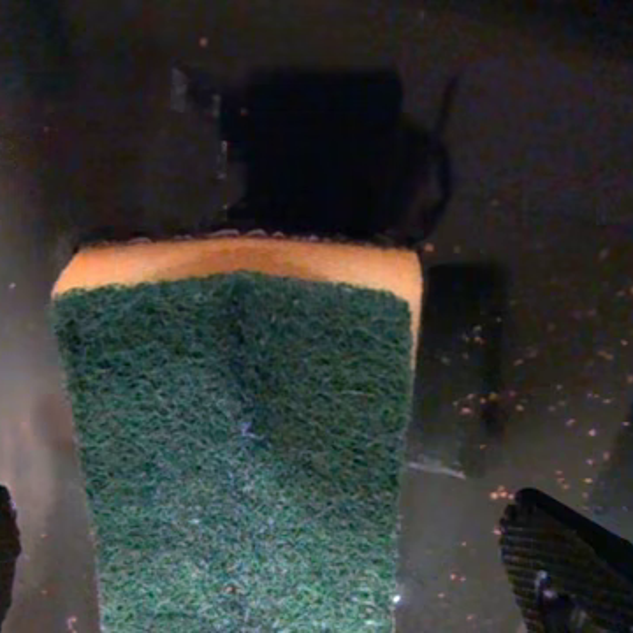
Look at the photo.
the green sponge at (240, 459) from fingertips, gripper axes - Left 3mm, up 12mm and forward 1mm
